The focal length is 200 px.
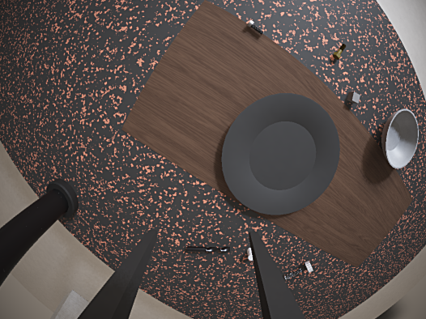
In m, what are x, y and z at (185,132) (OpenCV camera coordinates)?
(-0.045, -0.043, 0.315)

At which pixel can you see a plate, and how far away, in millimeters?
[280,154], 318 millimeters

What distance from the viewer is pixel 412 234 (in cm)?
39.1

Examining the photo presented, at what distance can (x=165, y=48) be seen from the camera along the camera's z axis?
0.904ft

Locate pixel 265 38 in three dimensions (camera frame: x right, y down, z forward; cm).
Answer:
(8.2, -19.2, 26.7)

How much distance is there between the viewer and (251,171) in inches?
12.88

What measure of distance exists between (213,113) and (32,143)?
42.3 centimetres

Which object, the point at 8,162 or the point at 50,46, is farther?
the point at 8,162

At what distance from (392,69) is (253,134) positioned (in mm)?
348

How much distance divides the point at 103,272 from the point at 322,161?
6.495ft

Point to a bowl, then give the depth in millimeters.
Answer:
(400, 138), 298 millimeters

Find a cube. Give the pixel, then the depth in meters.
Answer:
(353, 97), 0.273 meters

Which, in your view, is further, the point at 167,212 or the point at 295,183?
the point at 167,212

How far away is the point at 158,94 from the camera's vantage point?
0.975 ft

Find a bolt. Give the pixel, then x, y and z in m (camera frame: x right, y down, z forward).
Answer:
(254,27), at (0.064, -0.204, 0.254)

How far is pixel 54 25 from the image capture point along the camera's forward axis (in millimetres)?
250

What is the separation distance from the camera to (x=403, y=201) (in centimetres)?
35.0

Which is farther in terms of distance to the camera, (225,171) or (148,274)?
(148,274)

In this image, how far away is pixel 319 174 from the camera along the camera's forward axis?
0.32m

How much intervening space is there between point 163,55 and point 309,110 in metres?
0.25

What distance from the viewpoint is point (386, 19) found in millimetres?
229
